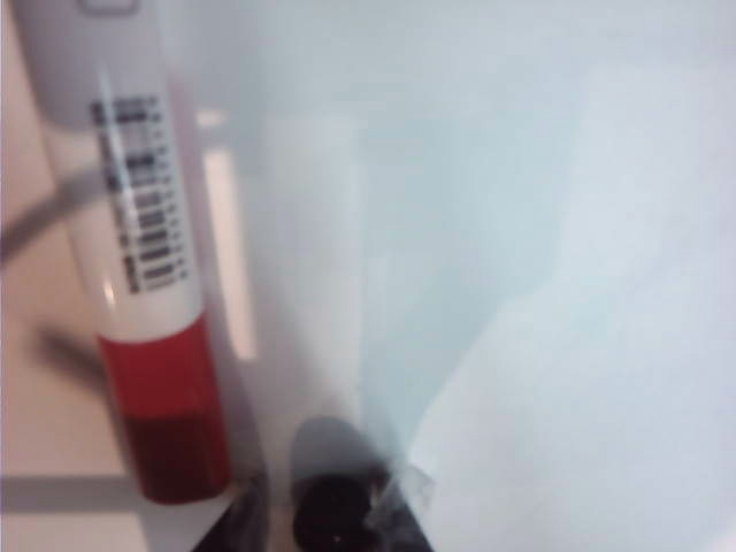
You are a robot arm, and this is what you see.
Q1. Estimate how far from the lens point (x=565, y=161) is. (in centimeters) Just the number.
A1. 8

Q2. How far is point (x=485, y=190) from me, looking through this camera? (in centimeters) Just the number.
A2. 8

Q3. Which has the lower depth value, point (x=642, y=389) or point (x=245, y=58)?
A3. point (x=245, y=58)

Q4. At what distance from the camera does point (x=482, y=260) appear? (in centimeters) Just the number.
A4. 9

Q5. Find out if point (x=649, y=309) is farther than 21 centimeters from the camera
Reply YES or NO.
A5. NO

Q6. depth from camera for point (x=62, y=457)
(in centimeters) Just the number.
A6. 10

